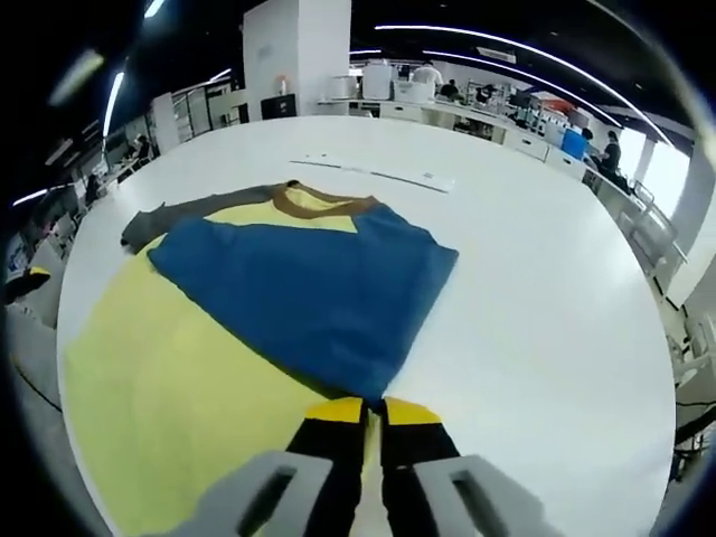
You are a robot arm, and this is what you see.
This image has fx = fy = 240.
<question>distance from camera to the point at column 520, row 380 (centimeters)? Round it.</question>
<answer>13</answer>
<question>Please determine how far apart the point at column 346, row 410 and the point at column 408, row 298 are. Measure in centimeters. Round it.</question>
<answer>9</answer>
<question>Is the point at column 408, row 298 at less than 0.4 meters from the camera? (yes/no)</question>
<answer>yes</answer>
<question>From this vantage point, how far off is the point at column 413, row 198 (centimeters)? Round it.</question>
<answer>28</answer>
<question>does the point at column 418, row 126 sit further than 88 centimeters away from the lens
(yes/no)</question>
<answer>no</answer>
